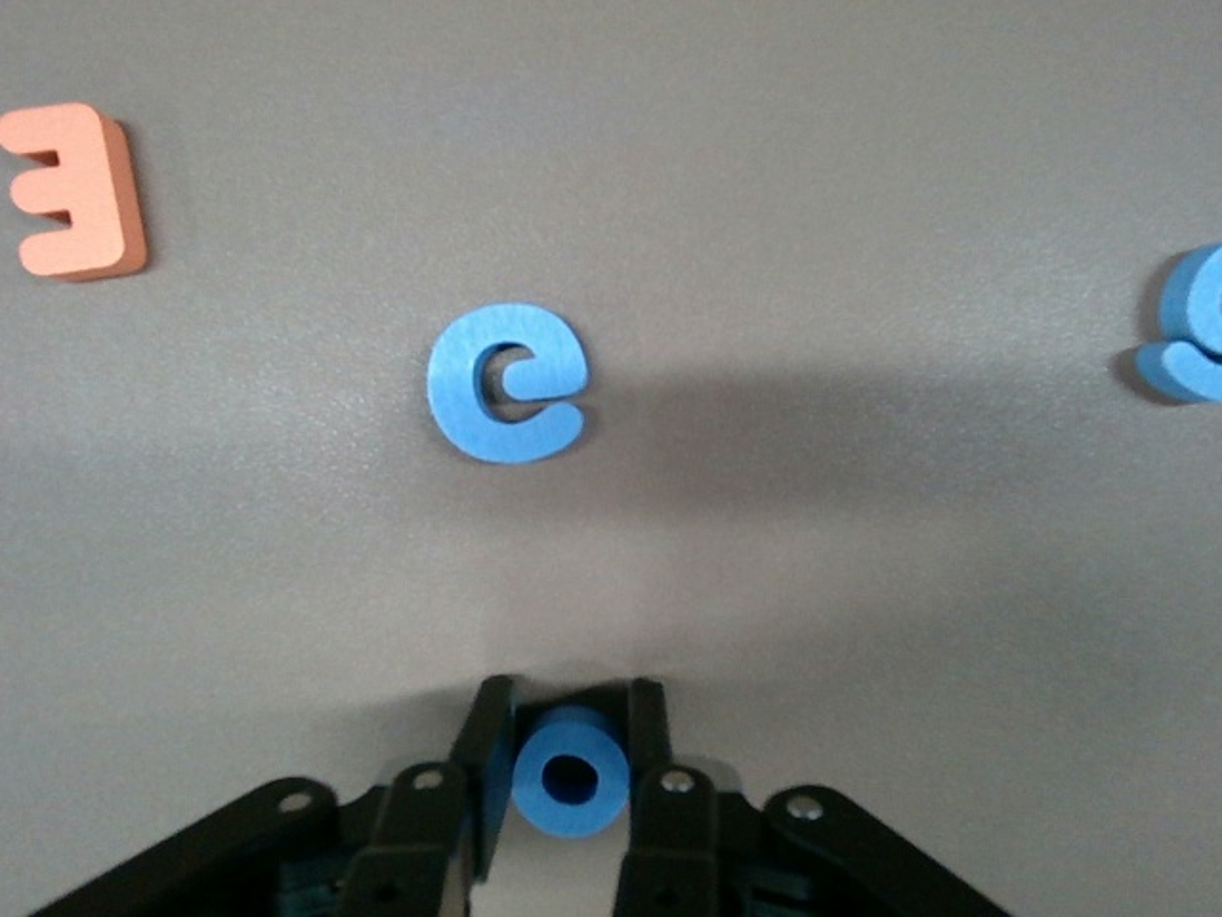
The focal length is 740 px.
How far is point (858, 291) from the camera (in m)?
0.153
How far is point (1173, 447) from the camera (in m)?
0.155
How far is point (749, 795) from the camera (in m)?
0.159
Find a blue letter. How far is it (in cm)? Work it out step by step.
Position in the image: (558, 373)
Edge pixels: (428, 383), (585, 383)
Size in the image = 585 − 428 = 157 px
True size ≈ 3.1 cm
Depth = focal length × true size ÷ size in the image = 740 × 3.1 ÷ 157 = 14.6 cm
